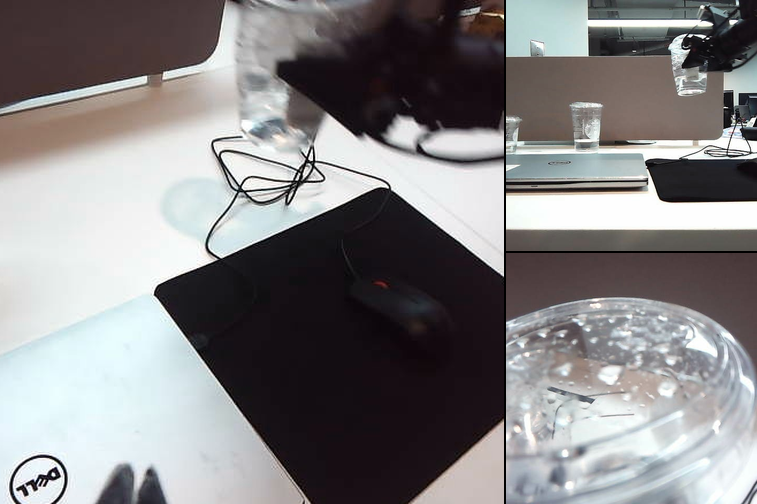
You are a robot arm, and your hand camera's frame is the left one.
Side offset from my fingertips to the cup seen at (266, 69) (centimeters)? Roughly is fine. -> right by 6cm
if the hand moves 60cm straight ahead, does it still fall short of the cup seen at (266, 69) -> no
